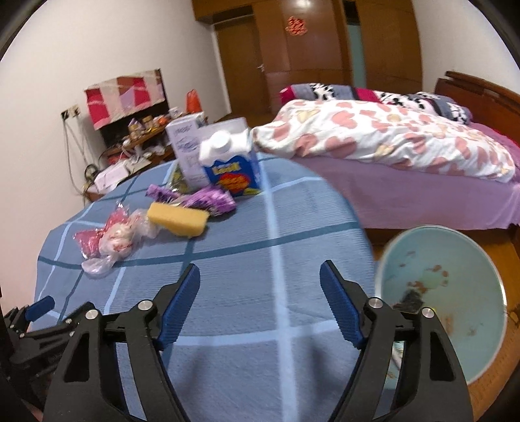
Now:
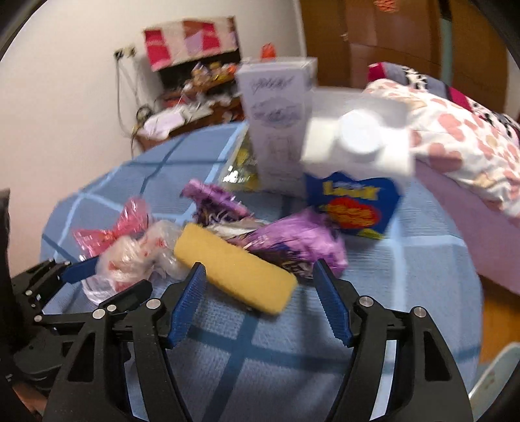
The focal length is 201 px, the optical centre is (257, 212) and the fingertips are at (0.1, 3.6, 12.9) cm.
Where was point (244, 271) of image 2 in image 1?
[182, 213]
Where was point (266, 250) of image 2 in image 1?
[192, 205]
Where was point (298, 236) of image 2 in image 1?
[205, 194]
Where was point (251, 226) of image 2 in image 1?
[183, 199]
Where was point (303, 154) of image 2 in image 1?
[199, 157]
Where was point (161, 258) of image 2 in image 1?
[139, 227]
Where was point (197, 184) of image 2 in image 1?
[154, 186]
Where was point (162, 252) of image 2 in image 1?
[140, 222]
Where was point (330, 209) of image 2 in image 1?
[222, 183]
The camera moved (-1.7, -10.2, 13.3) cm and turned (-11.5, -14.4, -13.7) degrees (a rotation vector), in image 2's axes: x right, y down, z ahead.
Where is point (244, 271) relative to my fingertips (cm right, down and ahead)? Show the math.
Match in image 1: (182, 213)
Lens distortion: small
Corrected for the turn = (182, 213) rotated by (11.5, 14.4, 13.7) degrees = (241, 162)
Shift in y = 162 - 271 = -109 px
Pixels from centre = 162 - 212 = -50 px
Depth = (focal length * move down - pixels from centre * move ahead) / shift = (201 * (-10.2) - (-50) * 13.3) / (-109) = (-2050.2 - (-665)) / (-109) = -1385.2 / (-109) = 12.7 cm
Right of the camera: about -0.8 cm
Down from the camera: about 3.9 cm
Offset = (right, down, depth) - fingertips = (-0.8, 3.9, 12.7) - (0.1, 3.6, 12.9) = (-0.9, 0.3, -0.2) cm
Between the fingers? yes
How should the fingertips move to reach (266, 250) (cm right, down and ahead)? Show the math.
Match in image 1: (192, 205)
Lens distortion: small
Corrected for the turn = (192, 205) rotated by (11.5, 14.4, 13.7) degrees = (251, 156)
Shift in y = 156 - 250 = -94 px
Pixels from centre = 156 - 212 = -56 px
Depth = (focal length * move down - pixels from centre * move ahead) / shift = (201 * (-10.2) - (-56) * 13.3) / (-94) = (-2050.2 - (-744.8)) / (-94) = -1305.4 / (-94) = 13.9 cm
Right of the camera = (x - centre x) * depth / focal length = (266 - 257) * 13.9 / 201 = 0.6 cm
Down from the camera = (y - centre y) * depth / focal length = (250 - 212) * 13.9 / 201 = 2.6 cm
Offset = (right, down, depth) - fingertips = (0.6, 2.6, 13.9) - (0.1, 3.6, 12.9) = (0.5, -1.0, 1.0) cm
Between the fingers? maybe
